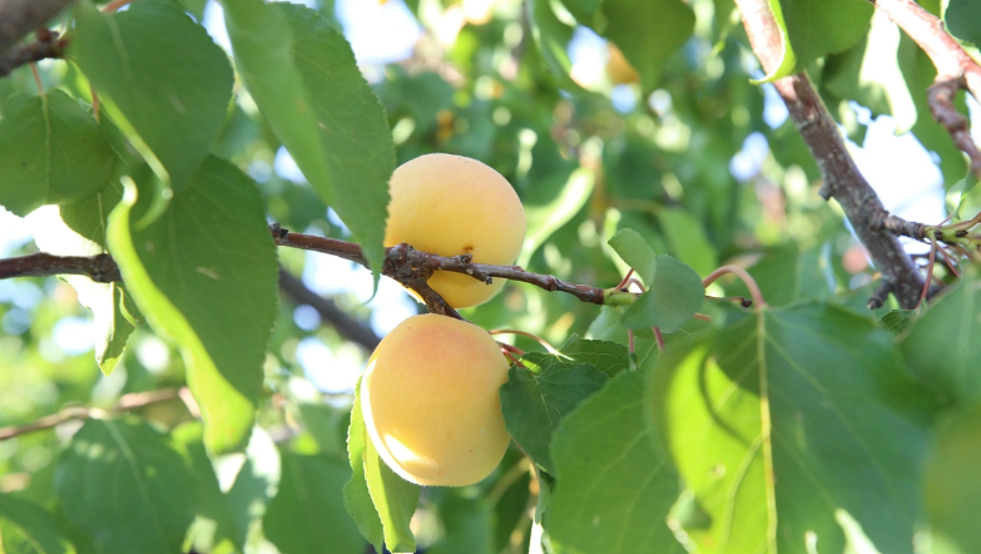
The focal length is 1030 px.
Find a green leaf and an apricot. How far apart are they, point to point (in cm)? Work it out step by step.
Green leaf: at (207, 287), depth ≈ 25.0 cm
Apricot: at (436, 401), depth ≈ 29.4 cm
Gap in the image plane ≈ 6.3 cm
Depth gap = 29.4 - 25.0 = 4.4 cm
Distance = √(gap in the image plane² + depth gap²) = √(6.3² + 4.4²) = 7.7 cm
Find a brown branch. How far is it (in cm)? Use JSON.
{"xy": [431, 263], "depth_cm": 30.8}
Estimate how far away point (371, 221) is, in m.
0.255
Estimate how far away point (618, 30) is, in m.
0.453
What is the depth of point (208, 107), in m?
0.253
